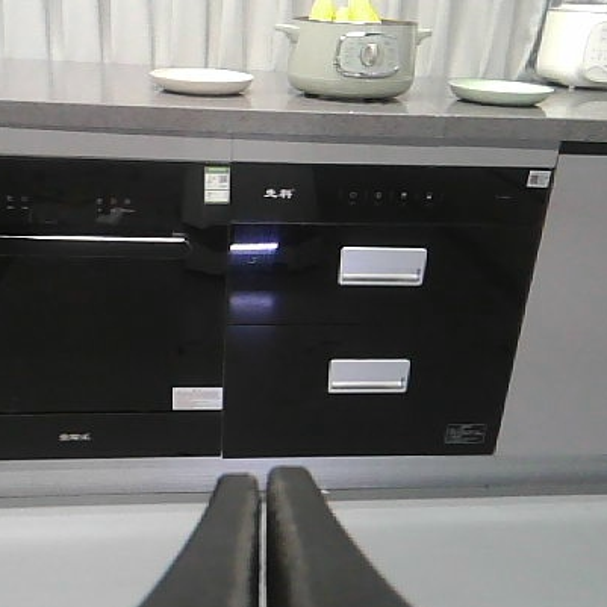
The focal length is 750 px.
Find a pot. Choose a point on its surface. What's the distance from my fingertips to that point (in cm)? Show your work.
Where the fingertips would meet: at (259, 518), depth ≈ 12.0 cm
Pot: at (338, 59), depth ≈ 133.3 cm
Forward = object depth - fingertip depth = 133.3 - 12.0 = 121.3 cm
Right of the fingertips ≈ 14.2 cm
Down from the fingertips ≈ -51.3 cm
Total distance = √(forward² + right² + down²) = √(121.3² + 14.2² + (-51.3)²) = 132.5 cm
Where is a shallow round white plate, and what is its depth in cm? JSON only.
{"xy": [468, 90], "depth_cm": 141.8}
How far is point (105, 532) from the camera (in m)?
1.491
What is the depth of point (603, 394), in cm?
157.6
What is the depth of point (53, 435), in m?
1.495
